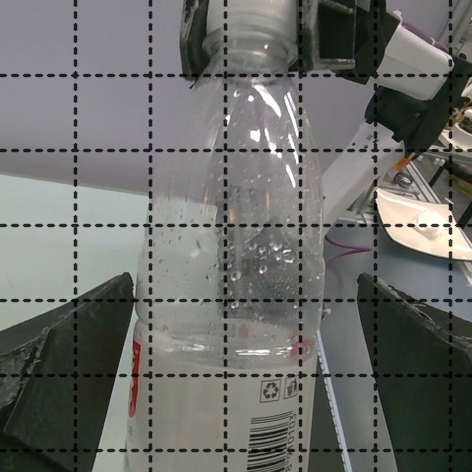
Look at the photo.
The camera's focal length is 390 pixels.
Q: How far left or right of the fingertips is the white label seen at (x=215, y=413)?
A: left by 0.7 cm
